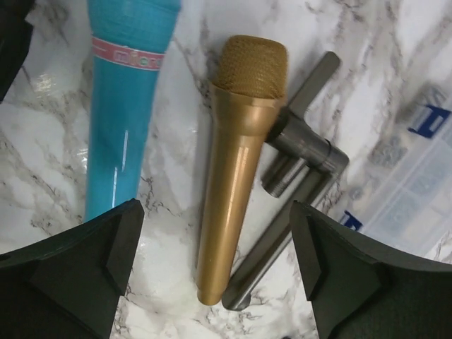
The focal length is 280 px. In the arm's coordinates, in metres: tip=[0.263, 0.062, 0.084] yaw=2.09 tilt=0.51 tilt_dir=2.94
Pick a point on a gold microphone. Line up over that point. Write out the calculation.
Gold microphone: pixel (237, 169)
Going straight down, the gripper lands at: (185, 153)
Error right in the picture ≈ 0.028 m
Error up in the picture ≈ -0.001 m
Picture right, in the arm's axes = (cos(yaw), sin(yaw)) = (cos(2.09), sin(2.09)) = (-0.496, 0.868)
Picture up, in the arm's axes = (-sin(yaw), cos(yaw)) = (-0.868, -0.496)
Move = error right × picture right + error up × picture up = 0.028 × (-0.496, 0.868) + (-0.001) × (-0.868, -0.496) = (-0.013, 0.025) m
Goal = tip + move = (0.263, 0.062) + (-0.013, 0.025) = (0.250, 0.087) m
Length of the move = √((-0.013)² + 0.025²) = 0.028 m
Lined up to begin with (within 0.02 m)? 0.028 ≥ 0.02, so no
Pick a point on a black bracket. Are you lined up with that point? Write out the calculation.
Black bracket: pixel (311, 152)
Going straight down, the gripper lands at: (185, 153)
Error right in the picture ≈ 0.093 m
Error up in the picture ≈ -0.001 m
Picture right, in the arm's axes = (cos(yaw), sin(yaw)) = (cos(2.09), sin(2.09)) = (-0.496, 0.868)
Picture up, in the arm's axes = (-sin(yaw), cos(yaw)) = (-0.868, -0.496)
Move = error right × picture right + error up × picture up = 0.093 × (-0.496, 0.868) + (-0.001) × (-0.868, -0.496) = (-0.045, 0.081) m
Goal = tip + move = (0.263, 0.062) + (-0.045, 0.081) = (0.218, 0.143) m
Length of the move = √((-0.045)² + 0.081²) = 0.093 m
Lined up (within 0.02 m)? 0.093 ≥ 0.02, so no
